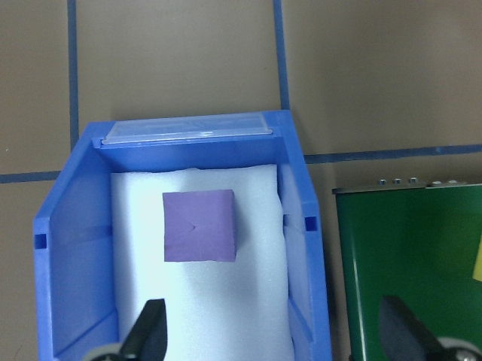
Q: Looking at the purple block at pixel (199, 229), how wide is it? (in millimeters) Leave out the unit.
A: 58
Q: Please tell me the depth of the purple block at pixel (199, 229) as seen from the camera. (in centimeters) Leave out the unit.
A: 29.1
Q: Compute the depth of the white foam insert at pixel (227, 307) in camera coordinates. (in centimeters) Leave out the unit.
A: 34.4
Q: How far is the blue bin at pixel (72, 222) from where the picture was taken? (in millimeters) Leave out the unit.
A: 281
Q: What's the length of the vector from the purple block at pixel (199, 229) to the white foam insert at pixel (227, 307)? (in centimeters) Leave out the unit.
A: 10.2
